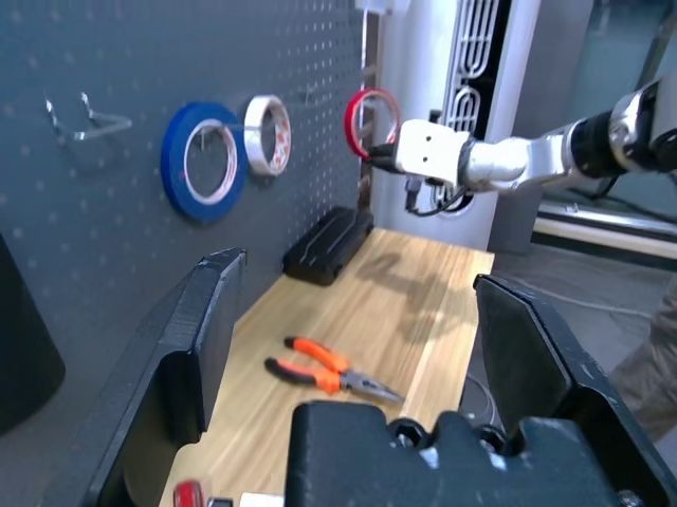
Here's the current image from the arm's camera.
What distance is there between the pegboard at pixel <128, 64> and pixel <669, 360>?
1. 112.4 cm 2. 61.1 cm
1. 112.4 cm
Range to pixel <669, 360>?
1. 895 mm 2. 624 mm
1. 895 mm
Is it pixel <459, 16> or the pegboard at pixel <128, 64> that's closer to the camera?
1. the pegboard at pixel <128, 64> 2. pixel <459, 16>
1. the pegboard at pixel <128, 64>
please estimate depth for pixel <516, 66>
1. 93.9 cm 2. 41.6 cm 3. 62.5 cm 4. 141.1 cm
1. 93.9 cm
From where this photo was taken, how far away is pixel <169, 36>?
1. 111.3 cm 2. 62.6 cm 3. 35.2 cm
3. 35.2 cm
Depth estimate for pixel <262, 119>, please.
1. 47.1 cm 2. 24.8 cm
1. 47.1 cm
